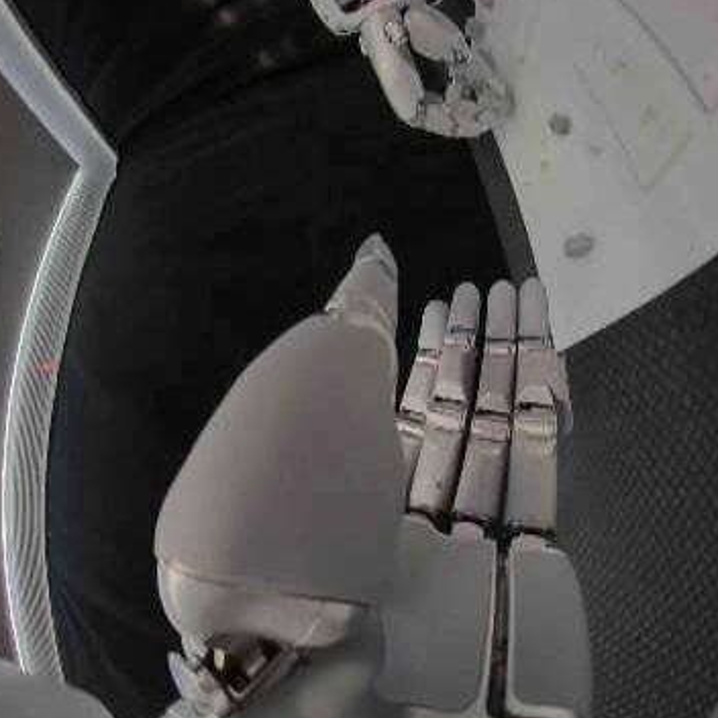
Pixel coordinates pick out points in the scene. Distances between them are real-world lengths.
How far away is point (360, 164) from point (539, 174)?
0.67m

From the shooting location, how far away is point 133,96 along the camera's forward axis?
95.9 cm

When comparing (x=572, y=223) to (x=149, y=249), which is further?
(x=149, y=249)

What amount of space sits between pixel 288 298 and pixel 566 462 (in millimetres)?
657

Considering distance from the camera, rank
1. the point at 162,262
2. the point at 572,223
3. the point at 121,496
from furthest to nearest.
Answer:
the point at 162,262 > the point at 121,496 > the point at 572,223

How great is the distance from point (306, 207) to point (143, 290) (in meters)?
0.70

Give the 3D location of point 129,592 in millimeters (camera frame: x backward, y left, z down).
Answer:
(-533, 661, 553)

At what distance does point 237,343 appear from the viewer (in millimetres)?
721

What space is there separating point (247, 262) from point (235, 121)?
65.6 centimetres

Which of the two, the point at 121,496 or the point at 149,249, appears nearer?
the point at 121,496

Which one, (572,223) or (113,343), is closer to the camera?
(572,223)

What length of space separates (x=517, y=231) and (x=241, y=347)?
66.6cm

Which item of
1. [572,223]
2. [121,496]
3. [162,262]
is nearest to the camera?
[572,223]

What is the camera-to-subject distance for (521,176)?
0.24 metres

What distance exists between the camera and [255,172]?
0.86m

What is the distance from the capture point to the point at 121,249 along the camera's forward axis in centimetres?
97.5

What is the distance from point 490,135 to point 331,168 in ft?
1.92

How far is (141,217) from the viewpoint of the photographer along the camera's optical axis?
989 millimetres

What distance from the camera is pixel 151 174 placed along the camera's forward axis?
105.5 centimetres

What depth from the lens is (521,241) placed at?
1.014ft

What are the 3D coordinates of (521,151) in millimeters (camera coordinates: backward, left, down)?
(-253, -186, -186)

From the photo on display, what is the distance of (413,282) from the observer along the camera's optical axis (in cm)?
65.4

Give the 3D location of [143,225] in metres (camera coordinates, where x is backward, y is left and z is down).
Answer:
(-0.968, 0.963, -0.477)
